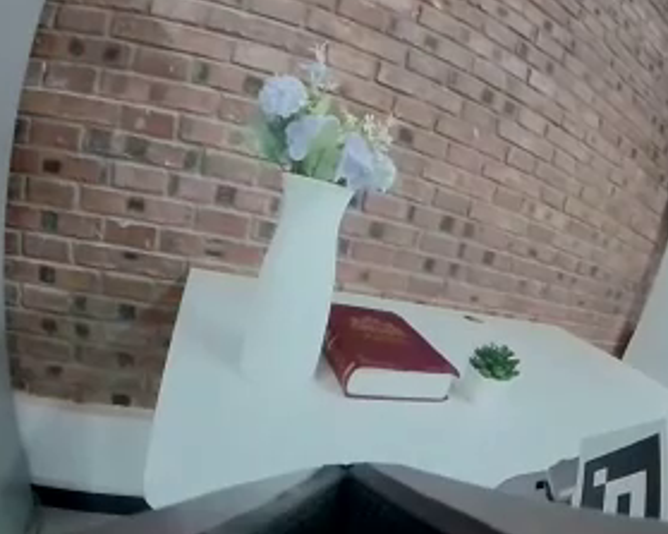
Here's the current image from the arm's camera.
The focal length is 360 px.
The distance between the lens and the spot at pixel x=640, y=439 is 13.3 centimeters.
The distance separating the spot at pixel x=585, y=480 and the spot at pixel x=32, y=336 is roughly 99.6 centimeters.
The estimated depth of the spot at pixel x=585, y=480 from the camera is 15.2 centimeters.
Looking at the spot at pixel x=626, y=108 and the spot at pixel x=401, y=350, the one further back is the spot at pixel x=626, y=108.
Between the spot at pixel x=609, y=245 and the spot at pixel x=32, y=336, the one more in the foreground is the spot at pixel x=32, y=336.
The estimated depth of the spot at pixel x=312, y=365 from the camera is 41.8 centimeters.
